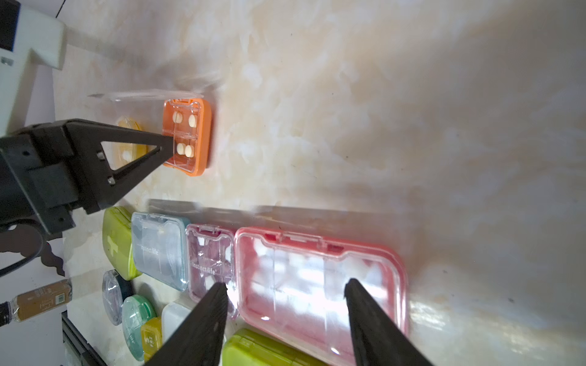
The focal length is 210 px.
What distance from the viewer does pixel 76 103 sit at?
44.8 centimetres

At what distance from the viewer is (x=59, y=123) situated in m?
0.15

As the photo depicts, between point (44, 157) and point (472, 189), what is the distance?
0.880ft

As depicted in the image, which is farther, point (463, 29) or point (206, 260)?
point (206, 260)

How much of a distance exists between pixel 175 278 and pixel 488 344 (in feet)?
0.79

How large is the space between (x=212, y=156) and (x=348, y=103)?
0.14 m

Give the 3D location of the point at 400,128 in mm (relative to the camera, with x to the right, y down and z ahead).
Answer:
(65, -27, 117)

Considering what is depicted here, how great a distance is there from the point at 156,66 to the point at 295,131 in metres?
0.22

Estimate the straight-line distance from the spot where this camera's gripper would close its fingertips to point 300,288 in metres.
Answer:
0.05

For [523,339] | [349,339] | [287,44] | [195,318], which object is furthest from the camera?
[287,44]

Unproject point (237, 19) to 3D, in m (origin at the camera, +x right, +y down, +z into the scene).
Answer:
(-0.044, -0.131, 0.182)

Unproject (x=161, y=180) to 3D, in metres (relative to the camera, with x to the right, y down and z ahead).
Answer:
(-0.159, 0.002, 0.261)

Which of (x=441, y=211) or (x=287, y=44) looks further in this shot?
(x=287, y=44)

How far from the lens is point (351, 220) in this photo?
0.441 feet

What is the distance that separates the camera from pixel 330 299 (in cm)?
13.6

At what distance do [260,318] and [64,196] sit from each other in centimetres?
16.5

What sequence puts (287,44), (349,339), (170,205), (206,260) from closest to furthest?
(349,339) → (287,44) → (206,260) → (170,205)

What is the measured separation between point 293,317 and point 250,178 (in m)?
0.10

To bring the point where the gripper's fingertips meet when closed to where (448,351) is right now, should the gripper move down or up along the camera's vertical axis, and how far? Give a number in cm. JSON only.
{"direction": "down", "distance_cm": 3.5}

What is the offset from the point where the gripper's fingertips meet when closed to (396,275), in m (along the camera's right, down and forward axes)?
(0.057, -0.003, 0.012)

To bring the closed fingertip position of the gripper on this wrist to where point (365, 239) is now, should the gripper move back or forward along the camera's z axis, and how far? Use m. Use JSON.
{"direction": "forward", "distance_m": 0.035}

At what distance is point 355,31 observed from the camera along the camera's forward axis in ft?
0.42

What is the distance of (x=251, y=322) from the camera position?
156 mm

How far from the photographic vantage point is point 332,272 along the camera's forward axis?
0.13 m

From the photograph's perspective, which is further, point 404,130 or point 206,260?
point 206,260

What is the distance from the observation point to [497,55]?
3.76 inches

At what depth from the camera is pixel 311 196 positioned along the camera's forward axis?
0.489ft
